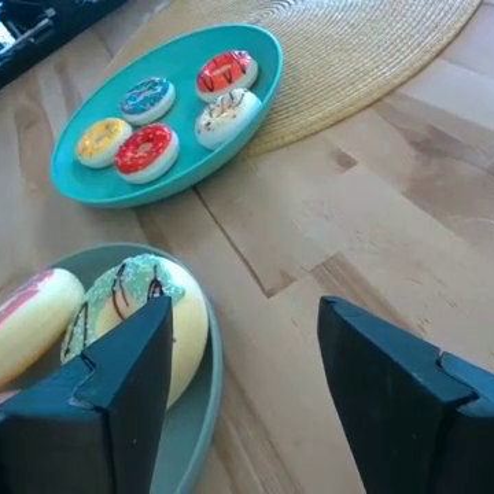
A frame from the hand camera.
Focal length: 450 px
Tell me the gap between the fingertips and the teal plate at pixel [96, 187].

10.5 in

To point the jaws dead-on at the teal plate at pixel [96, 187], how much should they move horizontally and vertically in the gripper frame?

left by 4.0 in; down by 0.9 in

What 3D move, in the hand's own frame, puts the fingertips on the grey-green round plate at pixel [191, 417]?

left by 0.8 in; down by 3.4 in; forward by 2.6 in

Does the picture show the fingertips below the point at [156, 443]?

no

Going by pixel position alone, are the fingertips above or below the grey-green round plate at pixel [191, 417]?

above

